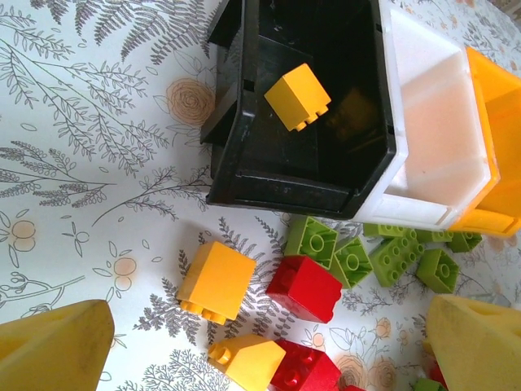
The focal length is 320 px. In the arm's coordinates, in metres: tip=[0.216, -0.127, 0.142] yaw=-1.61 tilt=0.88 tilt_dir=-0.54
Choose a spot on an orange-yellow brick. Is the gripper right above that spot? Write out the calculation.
Orange-yellow brick: at (212, 291)
Spot straight below the gripper: (168, 301)
Error right in the image ≈ 0.019 m
Error up in the image ≈ 0.007 m
Image right, in the arm's axes = (cos(yaw), sin(yaw)) = (cos(-1.61), sin(-1.61)) = (-0.039, -0.999)
Image up, in the arm's axes = (-sin(yaw), cos(yaw)) = (0.999, -0.039)
Move = error right × image right + error up × image up = 0.019 × (-0.039, -0.999) + 0.007 × (0.999, -0.039) = (0.006, -0.019) m
Target = tip + move = (0.216, -0.127) + (0.006, -0.019) = (0.222, -0.146) m
Length of the move = √(0.006² + (-0.019)²) = 0.01992 m
Lined up (within 0.02 m)? 0.01992 < 0.02, so yes
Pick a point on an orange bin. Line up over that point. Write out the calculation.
Orange bin: at (492, 213)
Spot straight below the gripper: (168, 301)
Error right in the image ≈ 0.320 m
Error up in the image ≈ 0.080 m
Image right, in the arm's axes = (cos(yaw), sin(yaw)) = (cos(-1.61), sin(-1.61)) = (-0.039, -0.999)
Image up, in the arm's axes = (-sin(yaw), cos(yaw)) = (0.999, -0.039)
Move = error right × image right + error up × image up = 0.320 × (-0.039, -0.999) + 0.080 × (0.999, -0.039) = (0.067, -0.323) m
Target = tip + move = (0.216, -0.127) + (0.067, -0.323) = (0.283, -0.450) m
Length of the move = √(0.067² + (-0.323)²) = 0.330 m
Already lined up (within 0.02 m)? 0.330 ≥ 0.02, so no
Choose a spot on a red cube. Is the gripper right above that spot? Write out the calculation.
Red cube: at (303, 287)
Spot straight below the gripper: (168, 301)
Error right in the image ≈ 0.084 m
Error up in the image ≈ 0.008 m
Image right, in the arm's axes = (cos(yaw), sin(yaw)) = (cos(-1.61), sin(-1.61)) = (-0.039, -0.999)
Image up, in the arm's axes = (-sin(yaw), cos(yaw)) = (0.999, -0.039)
Move = error right × image right + error up × image up = 0.084 × (-0.039, -0.999) + 0.008 × (0.999, -0.039) = (0.005, -0.084) m
Target = tip + move = (0.216, -0.127) + (0.005, -0.084) = (0.221, -0.211) m
Length of the move = √(0.005² + (-0.084)²) = 0.084 m
Lined up (within 0.02 m)? 0.084 ≥ 0.02, so no
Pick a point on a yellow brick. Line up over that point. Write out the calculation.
Yellow brick: at (297, 97)
Spot straight below the gripper: (168, 301)
Error right in the image ≈ 0.082 m
Error up in the image ≈ 0.153 m
Image right, in the arm's axes = (cos(yaw), sin(yaw)) = (cos(-1.61), sin(-1.61)) = (-0.039, -0.999)
Image up, in the arm's axes = (-sin(yaw), cos(yaw)) = (0.999, -0.039)
Move = error right × image right + error up × image up = 0.082 × (-0.039, -0.999) + 0.153 × (0.999, -0.039) = (0.150, -0.088) m
Target = tip + move = (0.216, -0.127) + (0.150, -0.088) = (0.366, -0.215) m
Length of the move = √(0.150² + (-0.088)²) = 0.174 m
Already lined up (within 0.02 m)? 0.174 ≥ 0.02, so no
